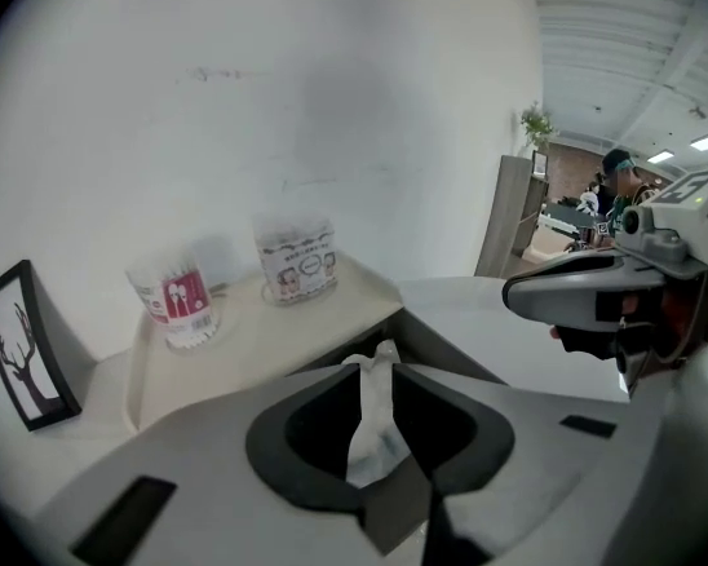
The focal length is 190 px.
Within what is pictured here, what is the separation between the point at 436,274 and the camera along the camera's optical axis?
2.015ft

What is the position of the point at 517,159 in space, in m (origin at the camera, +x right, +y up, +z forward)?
(0.635, 0.486, 0.525)

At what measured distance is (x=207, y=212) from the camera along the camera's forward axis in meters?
0.207

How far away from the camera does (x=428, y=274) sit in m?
0.582

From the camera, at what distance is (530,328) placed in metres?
0.231

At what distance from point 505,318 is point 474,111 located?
1.886 feet

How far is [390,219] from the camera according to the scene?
1.270 feet

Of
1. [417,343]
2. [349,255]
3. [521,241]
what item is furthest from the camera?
[521,241]

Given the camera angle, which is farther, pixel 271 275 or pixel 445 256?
pixel 445 256

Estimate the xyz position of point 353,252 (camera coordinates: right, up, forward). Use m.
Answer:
(-0.002, 0.058, 0.372)

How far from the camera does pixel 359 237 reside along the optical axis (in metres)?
0.362

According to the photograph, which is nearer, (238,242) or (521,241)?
(238,242)

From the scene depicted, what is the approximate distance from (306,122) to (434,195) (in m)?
0.348

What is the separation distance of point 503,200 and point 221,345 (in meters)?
0.969

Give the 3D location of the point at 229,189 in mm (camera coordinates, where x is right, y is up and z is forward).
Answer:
(-158, 113, 210)

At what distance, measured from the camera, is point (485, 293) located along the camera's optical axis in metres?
0.305

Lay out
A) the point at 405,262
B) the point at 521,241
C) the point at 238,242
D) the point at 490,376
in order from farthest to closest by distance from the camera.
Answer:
the point at 521,241
the point at 405,262
the point at 238,242
the point at 490,376

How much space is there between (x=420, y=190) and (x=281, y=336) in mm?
411

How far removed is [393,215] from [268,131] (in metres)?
0.274

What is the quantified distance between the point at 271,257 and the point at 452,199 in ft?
1.750

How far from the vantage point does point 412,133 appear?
314 millimetres

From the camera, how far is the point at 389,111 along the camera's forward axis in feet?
0.876

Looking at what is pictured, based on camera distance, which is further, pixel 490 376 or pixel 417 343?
pixel 417 343
